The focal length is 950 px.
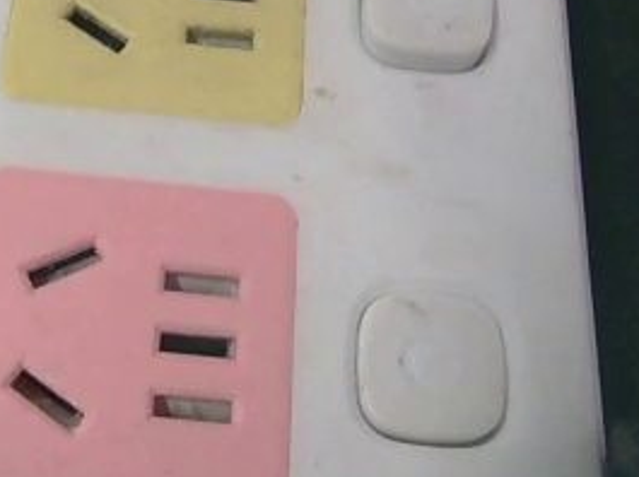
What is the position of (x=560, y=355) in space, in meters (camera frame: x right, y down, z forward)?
(0.024, 0.012, 0.101)

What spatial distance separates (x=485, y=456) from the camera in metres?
0.096

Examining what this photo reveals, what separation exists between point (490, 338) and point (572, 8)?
7.4cm

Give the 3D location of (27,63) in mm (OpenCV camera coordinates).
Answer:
(-32, -19, 99)

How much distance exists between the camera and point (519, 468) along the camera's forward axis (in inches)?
3.79

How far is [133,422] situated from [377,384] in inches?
0.94

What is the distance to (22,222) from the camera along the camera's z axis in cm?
9.3

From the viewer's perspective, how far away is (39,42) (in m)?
0.100

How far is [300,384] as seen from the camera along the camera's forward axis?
9.4 cm

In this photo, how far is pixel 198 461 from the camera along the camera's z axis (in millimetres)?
89

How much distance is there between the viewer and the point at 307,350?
0.311 feet

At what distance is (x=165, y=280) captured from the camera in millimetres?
95

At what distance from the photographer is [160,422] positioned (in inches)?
3.52

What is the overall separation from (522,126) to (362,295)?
0.091 feet

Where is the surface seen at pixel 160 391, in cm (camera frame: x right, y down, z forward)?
(-1.5, 1.5, 9.1)

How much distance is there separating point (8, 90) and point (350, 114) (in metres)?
0.037

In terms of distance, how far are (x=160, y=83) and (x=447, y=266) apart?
3.6cm

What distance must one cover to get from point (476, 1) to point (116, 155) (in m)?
0.045
